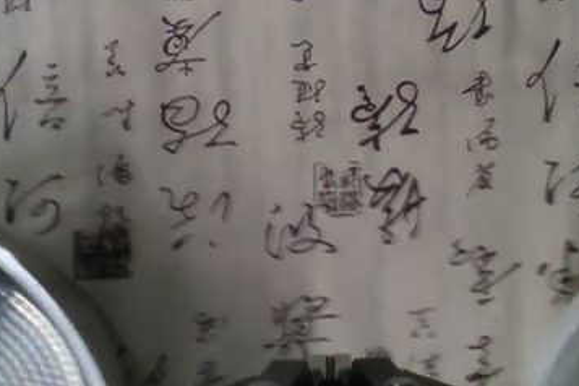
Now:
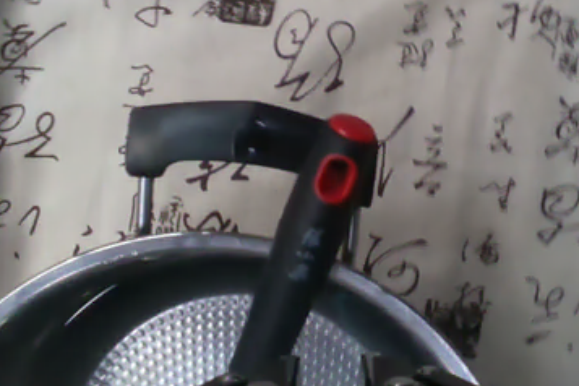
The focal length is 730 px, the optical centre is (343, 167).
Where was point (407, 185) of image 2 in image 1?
[33, 125]
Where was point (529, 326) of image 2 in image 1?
[172, 234]
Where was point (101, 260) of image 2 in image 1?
out of view
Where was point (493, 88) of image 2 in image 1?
[98, 19]
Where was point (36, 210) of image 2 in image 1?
out of view
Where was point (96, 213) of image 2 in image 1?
out of view
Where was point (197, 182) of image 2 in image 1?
out of view
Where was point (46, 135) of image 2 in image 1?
out of view
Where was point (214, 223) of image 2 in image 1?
out of view
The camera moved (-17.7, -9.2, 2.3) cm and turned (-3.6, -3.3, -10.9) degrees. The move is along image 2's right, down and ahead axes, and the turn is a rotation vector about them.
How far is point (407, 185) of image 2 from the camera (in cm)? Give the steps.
In image 1: (33, 125)
Lens distortion: small
Without the rotation = (33, 125) rotated by (3.6, 3.3, 10.9) degrees = (97, 27)
Disparity in x = 97 - 407 = -310 px
Pixels from centre = 97 - 343 = -246 px
Depth = (focal length * move right - pixels from centre * move ahead) / disparity = (730 * (-17.7) - (-246) * 2.3) / (-310) = (-12921 - (-565.8)) / (-310) = -12355.2 / (-310) = 39.9 cm
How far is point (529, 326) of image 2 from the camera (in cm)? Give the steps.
In image 1: (172, 234)
Lens distortion: small
Without the rotation = (172, 234) rotated by (3.6, 3.3, 10.9) degrees = (211, 159)
Disparity in x = 211 - 529 = -318 px
Pixels from centre = 211 - 343 = -132 px
Depth = (focal length * move right - pixels from centre * move ahead) / disparity = (730 * (-17.7) - (-132) * 2.3) / (-318) = (-12921 - (-303.6)) / (-318) = -12617.4 / (-318) = 39.7 cm
